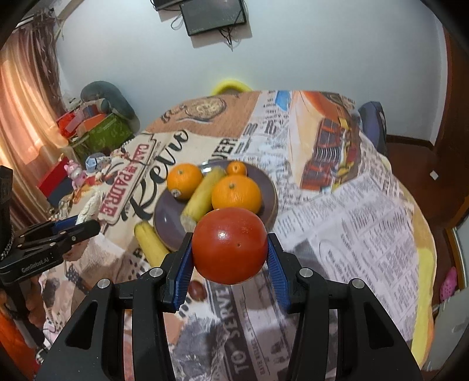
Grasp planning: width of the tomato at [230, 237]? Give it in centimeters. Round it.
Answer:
Best guess: 4 centimeters.
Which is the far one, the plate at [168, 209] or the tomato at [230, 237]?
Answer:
The plate is further away.
